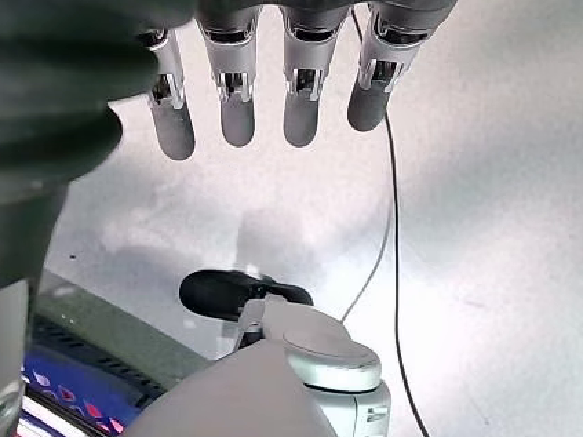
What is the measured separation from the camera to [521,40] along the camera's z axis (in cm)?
61.7

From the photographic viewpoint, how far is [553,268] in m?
0.59

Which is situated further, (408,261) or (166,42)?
(408,261)

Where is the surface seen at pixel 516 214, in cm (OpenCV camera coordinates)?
(29.3, -0.5, 59.8)

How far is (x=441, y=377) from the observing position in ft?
1.90

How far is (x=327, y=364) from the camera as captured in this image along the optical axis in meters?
0.28

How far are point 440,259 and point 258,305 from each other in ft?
0.99

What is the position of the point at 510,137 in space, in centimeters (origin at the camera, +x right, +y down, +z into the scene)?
(28.8, -10.7, 60.7)

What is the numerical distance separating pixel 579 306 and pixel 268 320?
1.477 feet

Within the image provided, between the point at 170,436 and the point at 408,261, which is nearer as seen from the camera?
the point at 170,436

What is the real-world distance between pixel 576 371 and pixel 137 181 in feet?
2.09

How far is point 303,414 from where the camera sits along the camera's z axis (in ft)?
0.57

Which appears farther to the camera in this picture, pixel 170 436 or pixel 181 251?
pixel 181 251

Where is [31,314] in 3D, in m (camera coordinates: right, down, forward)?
(-0.050, 0.018, 0.080)

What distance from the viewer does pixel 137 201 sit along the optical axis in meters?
0.61

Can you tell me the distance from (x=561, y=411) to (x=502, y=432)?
79mm

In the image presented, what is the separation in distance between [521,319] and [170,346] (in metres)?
0.47

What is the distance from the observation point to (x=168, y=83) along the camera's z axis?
14.5 centimetres

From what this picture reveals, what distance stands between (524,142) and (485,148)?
0.05 m

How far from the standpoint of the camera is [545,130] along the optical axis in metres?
0.61

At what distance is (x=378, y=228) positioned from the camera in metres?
0.60
